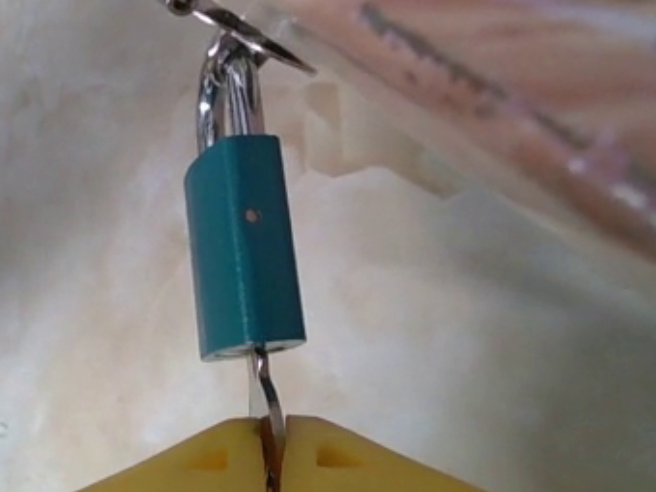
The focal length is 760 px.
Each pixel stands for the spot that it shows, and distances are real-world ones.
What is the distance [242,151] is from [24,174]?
0.166 metres

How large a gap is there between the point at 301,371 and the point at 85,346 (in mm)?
68

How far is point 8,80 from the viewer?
0.257 metres

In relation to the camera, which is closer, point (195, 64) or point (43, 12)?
point (195, 64)

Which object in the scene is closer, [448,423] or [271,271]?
[271,271]

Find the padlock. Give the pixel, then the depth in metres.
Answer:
[244,247], 0.085 metres

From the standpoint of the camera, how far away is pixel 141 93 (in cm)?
20.3

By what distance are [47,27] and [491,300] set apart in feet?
0.638

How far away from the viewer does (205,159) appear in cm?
8.9

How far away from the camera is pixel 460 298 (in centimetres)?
12.9

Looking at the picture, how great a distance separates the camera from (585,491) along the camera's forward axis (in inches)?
4.31

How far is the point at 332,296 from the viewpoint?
14.4 cm

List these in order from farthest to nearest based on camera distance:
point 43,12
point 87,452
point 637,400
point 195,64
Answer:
point 43,12 → point 195,64 → point 87,452 → point 637,400

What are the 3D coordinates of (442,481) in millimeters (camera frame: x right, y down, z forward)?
(11, 23, 78)

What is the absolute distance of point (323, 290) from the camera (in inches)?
5.75

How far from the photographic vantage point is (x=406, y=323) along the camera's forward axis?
0.133 meters

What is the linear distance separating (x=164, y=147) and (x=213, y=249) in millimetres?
109

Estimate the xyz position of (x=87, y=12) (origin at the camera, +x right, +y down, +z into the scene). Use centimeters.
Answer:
(-7.8, -7.6, 23.6)

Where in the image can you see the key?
(263,394)
